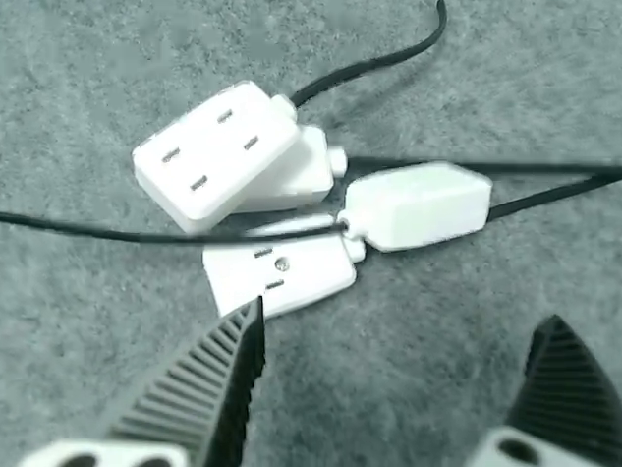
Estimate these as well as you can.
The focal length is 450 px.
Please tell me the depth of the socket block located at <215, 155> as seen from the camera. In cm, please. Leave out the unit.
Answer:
13.1
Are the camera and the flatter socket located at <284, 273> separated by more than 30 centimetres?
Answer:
No.
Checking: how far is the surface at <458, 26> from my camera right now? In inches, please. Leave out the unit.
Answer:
7.5
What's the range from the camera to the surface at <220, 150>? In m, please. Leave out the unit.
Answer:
0.131
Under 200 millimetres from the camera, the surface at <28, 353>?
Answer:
Yes.
